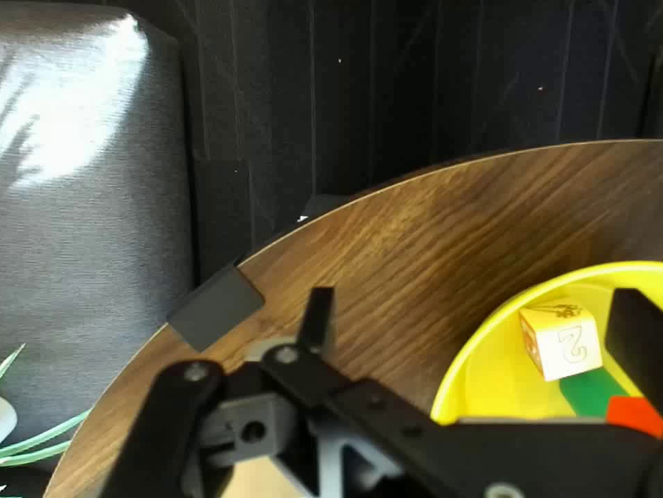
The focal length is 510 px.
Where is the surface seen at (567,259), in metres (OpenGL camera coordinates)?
(0.130, -0.006, -0.269)

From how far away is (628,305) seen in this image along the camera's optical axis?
5.59 inches

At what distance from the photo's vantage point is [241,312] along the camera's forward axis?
0.285m

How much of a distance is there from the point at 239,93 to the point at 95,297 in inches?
21.50

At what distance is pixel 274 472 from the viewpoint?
0.311 meters

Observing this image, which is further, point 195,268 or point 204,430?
point 195,268

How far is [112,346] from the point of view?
3.169 ft

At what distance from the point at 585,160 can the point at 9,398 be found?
42.75 inches

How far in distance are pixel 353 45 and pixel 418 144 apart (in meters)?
0.264

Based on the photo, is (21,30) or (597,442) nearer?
(597,442)

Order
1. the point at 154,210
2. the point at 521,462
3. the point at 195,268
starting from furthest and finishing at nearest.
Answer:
the point at 195,268
the point at 154,210
the point at 521,462

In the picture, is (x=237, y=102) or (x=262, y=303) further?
(x=237, y=102)

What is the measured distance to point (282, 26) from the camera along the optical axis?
113.7 centimetres

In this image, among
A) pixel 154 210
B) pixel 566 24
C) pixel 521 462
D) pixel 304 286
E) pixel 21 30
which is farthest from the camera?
pixel 566 24

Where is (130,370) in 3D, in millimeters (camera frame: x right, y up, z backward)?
(-112, -68, -295)

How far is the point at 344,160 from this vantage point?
121.1 centimetres

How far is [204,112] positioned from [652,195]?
1.093 meters

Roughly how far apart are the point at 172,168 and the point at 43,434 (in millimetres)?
561

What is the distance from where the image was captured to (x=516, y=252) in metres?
0.270

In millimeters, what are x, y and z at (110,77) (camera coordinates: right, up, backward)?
(-358, 281, -865)

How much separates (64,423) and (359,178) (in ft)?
2.587

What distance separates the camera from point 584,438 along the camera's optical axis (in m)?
0.088

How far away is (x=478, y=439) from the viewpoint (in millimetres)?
81
